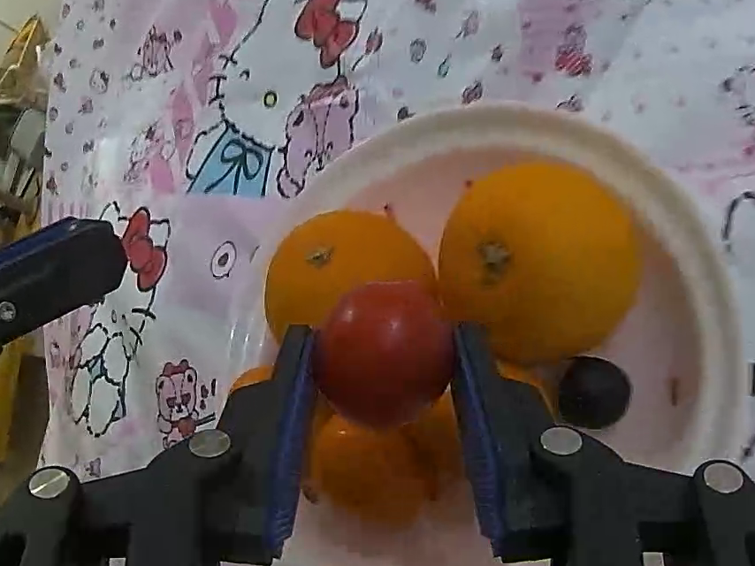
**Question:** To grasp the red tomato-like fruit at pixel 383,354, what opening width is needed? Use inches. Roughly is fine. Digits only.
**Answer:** 1

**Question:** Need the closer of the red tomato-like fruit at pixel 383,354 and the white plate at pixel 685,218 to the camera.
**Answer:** red tomato-like fruit

